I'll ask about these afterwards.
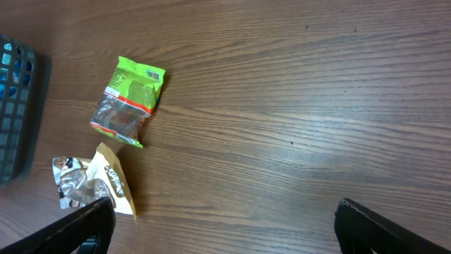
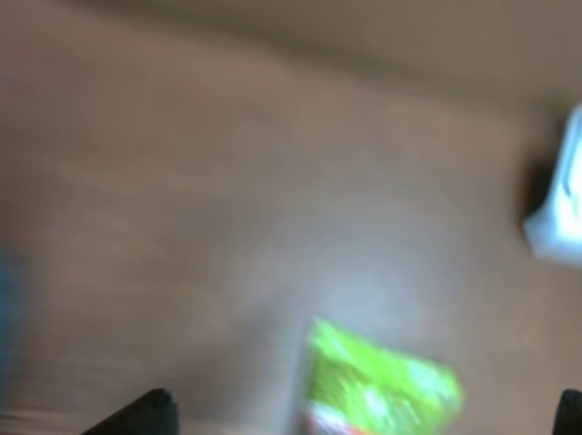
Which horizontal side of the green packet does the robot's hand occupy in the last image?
Left

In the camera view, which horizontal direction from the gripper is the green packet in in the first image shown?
Left

